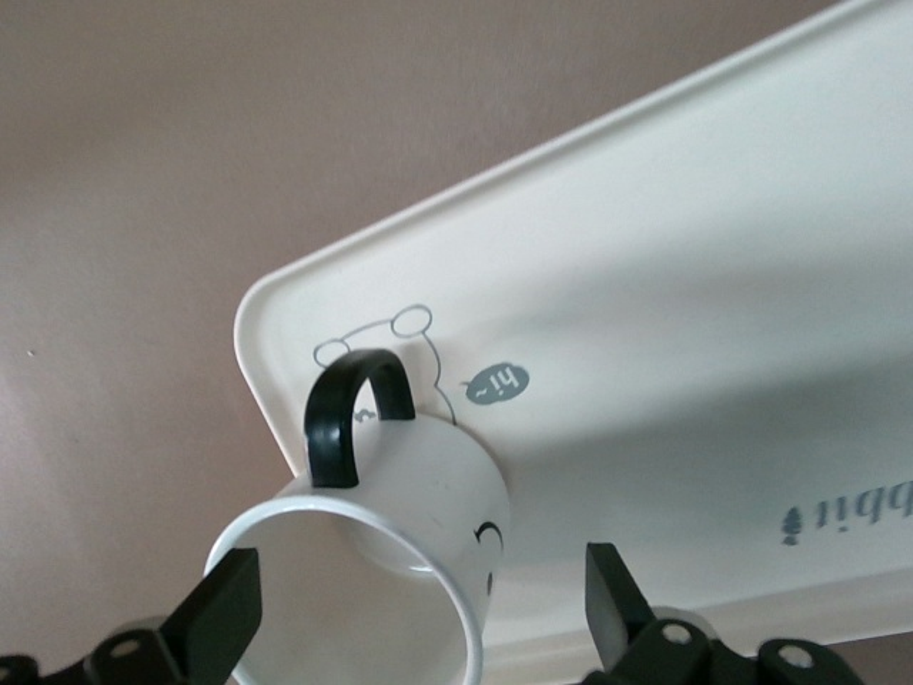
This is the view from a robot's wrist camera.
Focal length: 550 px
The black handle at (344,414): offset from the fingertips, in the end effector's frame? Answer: left: 2.6 cm, then up: 4.1 cm, then forward: 1.2 cm
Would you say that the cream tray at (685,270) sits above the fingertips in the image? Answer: yes
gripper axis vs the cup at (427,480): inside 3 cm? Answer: yes
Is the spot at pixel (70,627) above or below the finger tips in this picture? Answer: below
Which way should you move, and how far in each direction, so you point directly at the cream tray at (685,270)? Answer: right: 9.3 cm, then up: 8.7 cm
